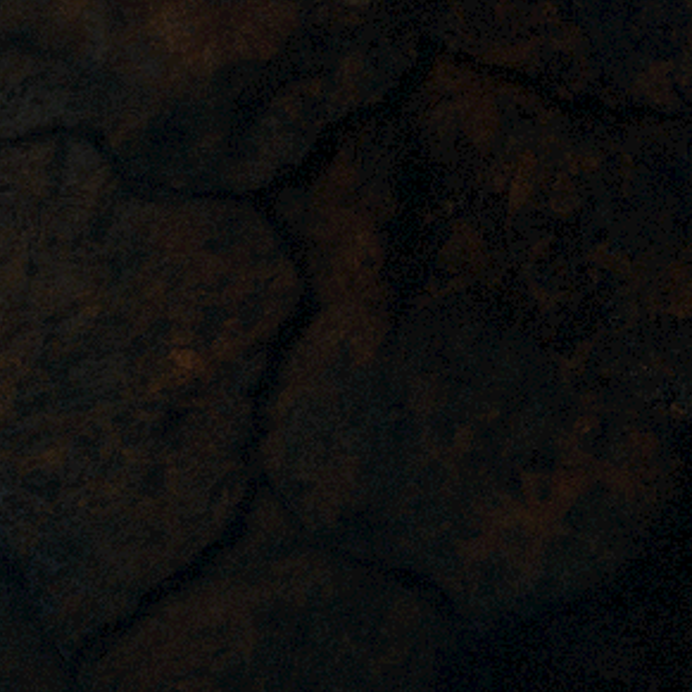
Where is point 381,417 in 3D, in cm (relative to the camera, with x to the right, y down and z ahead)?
(20, 35, 373)

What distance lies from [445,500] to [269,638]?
3.21 ft

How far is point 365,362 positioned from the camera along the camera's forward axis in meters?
3.74

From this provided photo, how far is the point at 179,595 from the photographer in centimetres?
348

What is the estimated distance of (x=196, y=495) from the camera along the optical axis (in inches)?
141

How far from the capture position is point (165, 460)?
3.56 m

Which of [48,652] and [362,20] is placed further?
[362,20]

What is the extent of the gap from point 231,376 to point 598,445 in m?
1.75

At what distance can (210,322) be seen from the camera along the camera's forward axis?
350 cm

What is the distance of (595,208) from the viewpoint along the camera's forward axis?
3.68m

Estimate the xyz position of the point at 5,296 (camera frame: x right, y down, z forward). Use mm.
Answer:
(-1398, -208, 3621)

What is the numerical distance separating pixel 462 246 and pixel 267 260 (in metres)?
0.98

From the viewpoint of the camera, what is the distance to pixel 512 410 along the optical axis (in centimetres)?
369

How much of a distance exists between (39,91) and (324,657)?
2.67 metres

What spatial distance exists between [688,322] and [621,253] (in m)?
0.49

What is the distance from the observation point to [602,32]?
407 cm

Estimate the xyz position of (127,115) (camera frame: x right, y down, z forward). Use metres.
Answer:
(-0.93, -1.02, 3.68)

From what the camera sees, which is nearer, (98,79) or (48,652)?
(48,652)

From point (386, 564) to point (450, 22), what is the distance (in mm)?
2630

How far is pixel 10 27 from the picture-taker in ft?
11.8
